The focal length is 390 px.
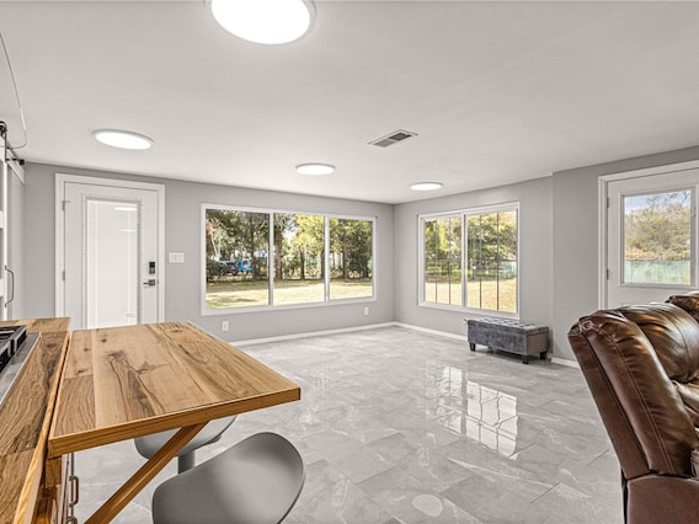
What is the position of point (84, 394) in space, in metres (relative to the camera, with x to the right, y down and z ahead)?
(-0.58, 0.29, 0.84)

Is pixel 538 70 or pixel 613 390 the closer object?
pixel 613 390

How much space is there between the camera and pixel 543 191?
5.04m

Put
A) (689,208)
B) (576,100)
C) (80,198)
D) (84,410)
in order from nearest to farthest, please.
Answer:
(84,410) < (576,100) < (689,208) < (80,198)

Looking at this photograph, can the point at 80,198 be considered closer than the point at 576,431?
No

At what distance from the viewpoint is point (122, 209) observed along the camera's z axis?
4733 millimetres

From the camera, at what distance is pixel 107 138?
10.6ft

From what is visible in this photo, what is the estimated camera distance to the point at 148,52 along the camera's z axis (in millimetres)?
1988

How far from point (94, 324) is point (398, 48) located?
452 centimetres

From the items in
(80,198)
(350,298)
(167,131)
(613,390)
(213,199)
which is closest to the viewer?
(613,390)

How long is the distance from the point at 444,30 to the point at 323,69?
69 cm

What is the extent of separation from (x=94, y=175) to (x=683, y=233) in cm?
631

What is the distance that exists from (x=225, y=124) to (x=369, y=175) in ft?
7.18

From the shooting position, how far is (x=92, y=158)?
13.2ft

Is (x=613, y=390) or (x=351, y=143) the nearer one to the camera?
(x=613, y=390)

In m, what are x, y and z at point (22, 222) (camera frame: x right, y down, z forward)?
(-3.51, -0.43, 4.08)

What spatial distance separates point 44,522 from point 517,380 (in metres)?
4.17

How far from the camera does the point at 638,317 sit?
5.25 ft

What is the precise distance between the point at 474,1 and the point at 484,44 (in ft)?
1.17

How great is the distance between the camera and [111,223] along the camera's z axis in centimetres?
466

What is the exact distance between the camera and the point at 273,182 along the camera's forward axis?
531 centimetres

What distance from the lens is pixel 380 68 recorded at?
219 centimetres

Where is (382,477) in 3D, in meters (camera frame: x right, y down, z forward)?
(0.18, 1.23, 2.21)
